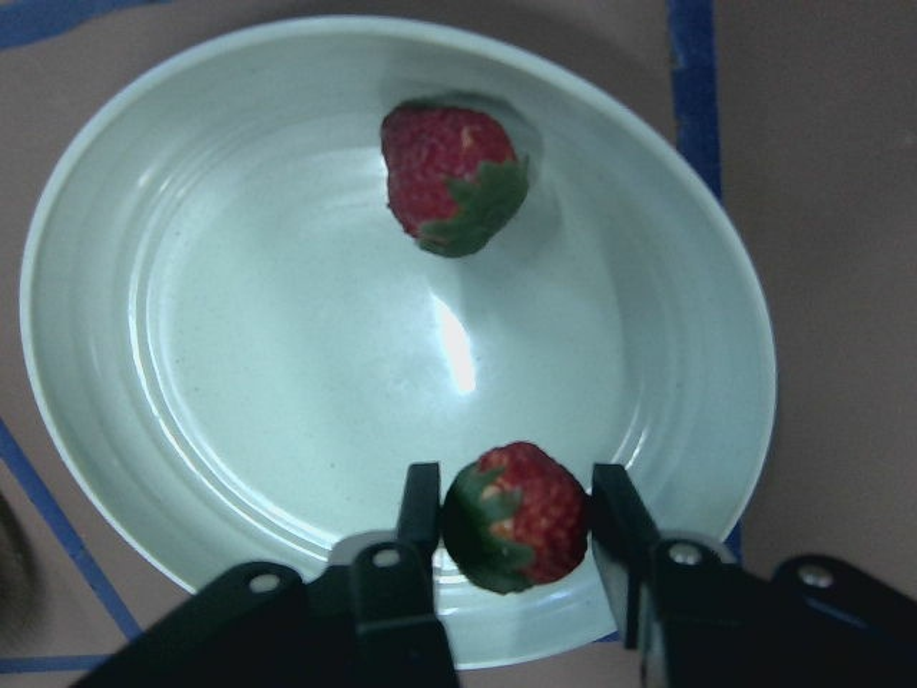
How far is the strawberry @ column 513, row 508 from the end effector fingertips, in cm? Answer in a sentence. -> Measured at the fingertips, my distance to the strawberry @ column 513, row 508 is 2.4 centimeters.
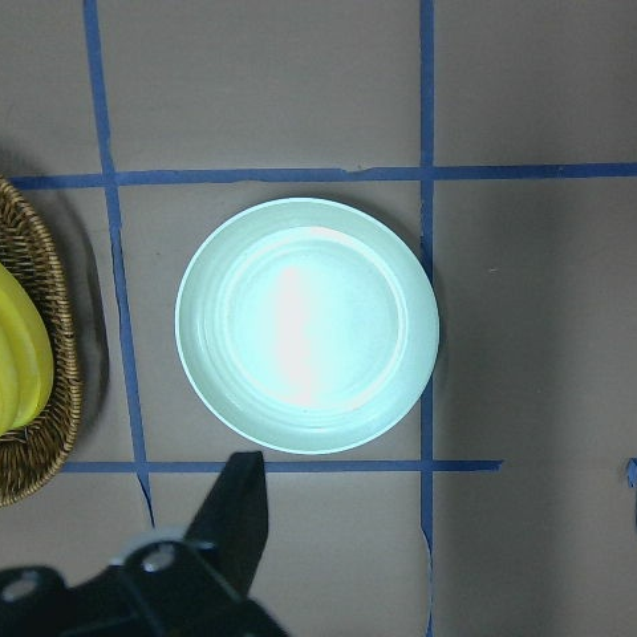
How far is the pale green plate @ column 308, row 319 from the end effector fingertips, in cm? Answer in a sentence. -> Measured at the fingertips, my distance to the pale green plate @ column 308, row 319 is 33.1 centimeters.
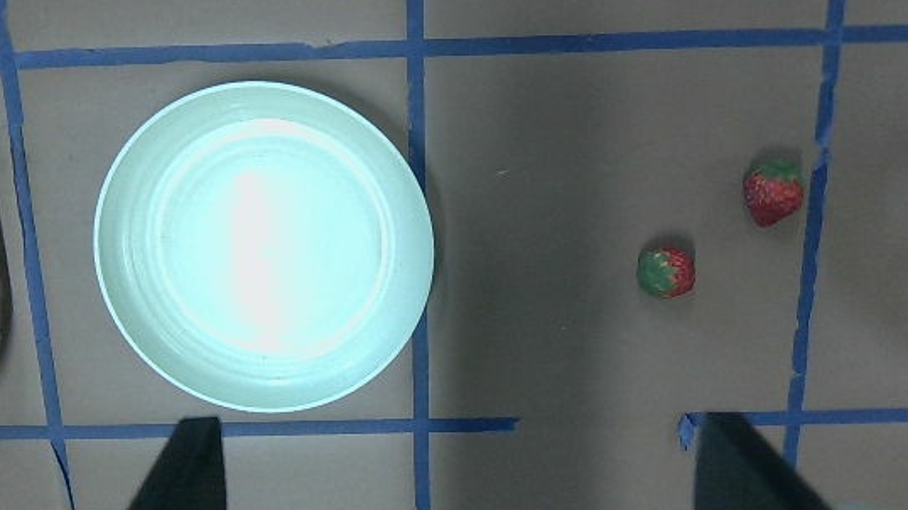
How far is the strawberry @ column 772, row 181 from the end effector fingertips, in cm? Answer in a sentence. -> Measured at the fingertips, my distance to the strawberry @ column 772, row 181 is 35.2 centimeters.
